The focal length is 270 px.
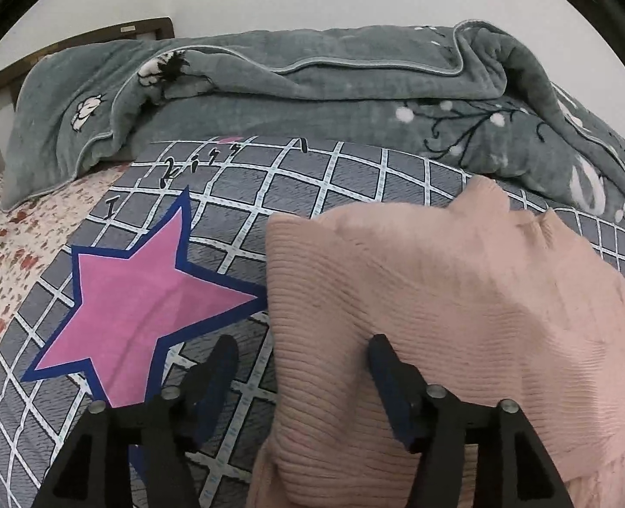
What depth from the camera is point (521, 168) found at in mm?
219

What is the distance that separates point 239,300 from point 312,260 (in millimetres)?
47

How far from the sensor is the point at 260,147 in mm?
225

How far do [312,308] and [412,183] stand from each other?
0.156 m

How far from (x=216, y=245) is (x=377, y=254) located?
0.099 meters

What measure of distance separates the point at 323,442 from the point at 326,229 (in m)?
0.097

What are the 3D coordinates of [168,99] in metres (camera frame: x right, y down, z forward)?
(-0.184, -0.205, 0.267)

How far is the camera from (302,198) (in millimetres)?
190

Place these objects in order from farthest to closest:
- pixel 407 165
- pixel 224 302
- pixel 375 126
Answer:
1. pixel 375 126
2. pixel 407 165
3. pixel 224 302

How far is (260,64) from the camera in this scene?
0.239 meters

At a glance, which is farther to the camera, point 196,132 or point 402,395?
point 196,132

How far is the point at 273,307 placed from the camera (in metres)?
0.106

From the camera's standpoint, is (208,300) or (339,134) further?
(339,134)

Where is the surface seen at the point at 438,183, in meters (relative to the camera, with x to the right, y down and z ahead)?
(0.112, -0.064, 0.213)

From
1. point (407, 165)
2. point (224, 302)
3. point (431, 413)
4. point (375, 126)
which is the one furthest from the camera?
point (375, 126)

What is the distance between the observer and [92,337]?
0.109 metres

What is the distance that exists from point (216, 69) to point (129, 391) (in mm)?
305

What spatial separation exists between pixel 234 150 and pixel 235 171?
33 millimetres

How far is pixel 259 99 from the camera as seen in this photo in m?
0.254

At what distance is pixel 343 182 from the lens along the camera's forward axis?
200 millimetres

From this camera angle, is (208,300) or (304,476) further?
(208,300)

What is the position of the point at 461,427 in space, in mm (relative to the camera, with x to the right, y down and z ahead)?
(42, 47, 53)

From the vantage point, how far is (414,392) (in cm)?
7.1
